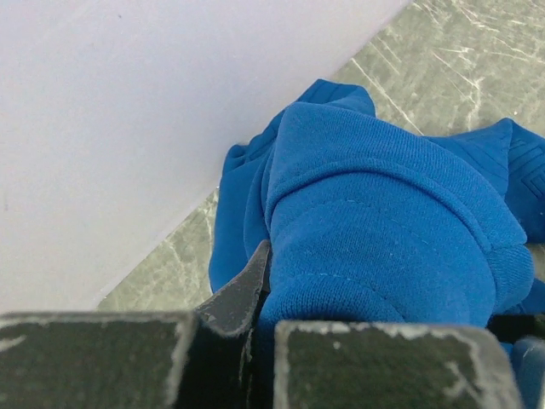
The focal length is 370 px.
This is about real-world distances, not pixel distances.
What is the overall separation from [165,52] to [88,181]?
17.4 centimetres

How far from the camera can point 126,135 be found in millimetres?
444

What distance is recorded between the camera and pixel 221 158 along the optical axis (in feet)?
1.88

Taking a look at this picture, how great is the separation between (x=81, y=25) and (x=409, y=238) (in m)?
0.36

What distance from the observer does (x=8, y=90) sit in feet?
1.11

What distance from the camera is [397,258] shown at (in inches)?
3.61

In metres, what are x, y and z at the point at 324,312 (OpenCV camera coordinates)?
(0.011, 0.023, 0.078)

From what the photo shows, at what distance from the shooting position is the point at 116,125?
0.43 meters

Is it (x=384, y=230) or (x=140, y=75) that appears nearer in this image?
(x=384, y=230)

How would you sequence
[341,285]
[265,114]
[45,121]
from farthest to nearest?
[265,114] > [45,121] > [341,285]

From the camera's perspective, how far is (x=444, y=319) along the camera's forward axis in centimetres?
8.9

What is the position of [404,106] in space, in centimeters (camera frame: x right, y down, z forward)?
(21.0, -15.6, 56.7)

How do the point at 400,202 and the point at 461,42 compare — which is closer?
the point at 400,202

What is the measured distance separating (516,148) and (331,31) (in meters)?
0.32

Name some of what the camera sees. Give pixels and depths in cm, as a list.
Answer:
- jacket [383, 213]: 10.1 cm

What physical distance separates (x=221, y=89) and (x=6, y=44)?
0.23 metres

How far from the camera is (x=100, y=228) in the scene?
0.50 m

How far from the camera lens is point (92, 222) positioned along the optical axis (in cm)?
48.6
